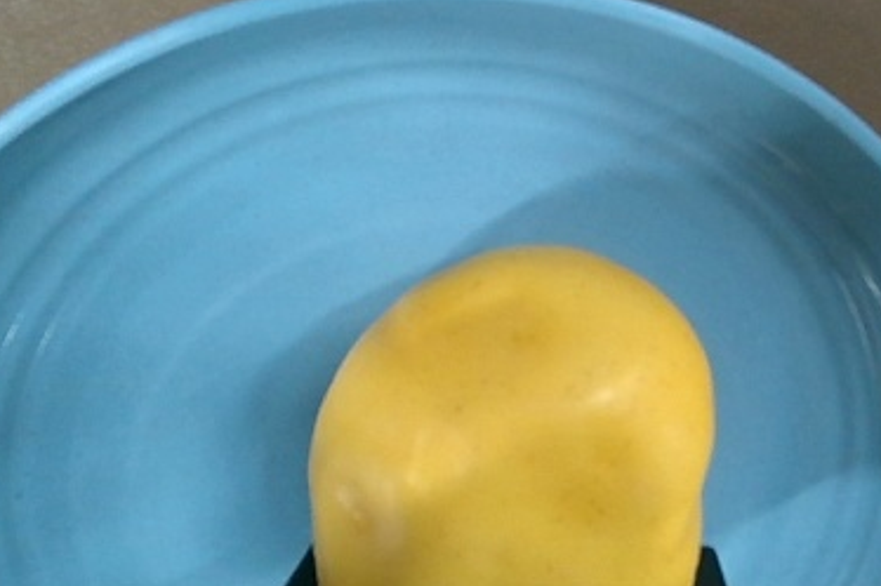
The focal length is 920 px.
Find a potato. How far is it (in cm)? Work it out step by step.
Position in the image: (512, 445)
Edges: (314, 520), (700, 520)
Apparent size = 700 - 314 = 386 px
Actual size ≈ 5.4 cm
Distance from the camera = focal length * actual size / apparent size = 920 * 5.4 / 386 = 12.9 cm
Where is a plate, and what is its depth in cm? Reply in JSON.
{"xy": [83, 349], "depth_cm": 14.7}
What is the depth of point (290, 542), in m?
0.168
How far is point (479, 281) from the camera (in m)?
0.128
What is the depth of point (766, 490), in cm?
18.0
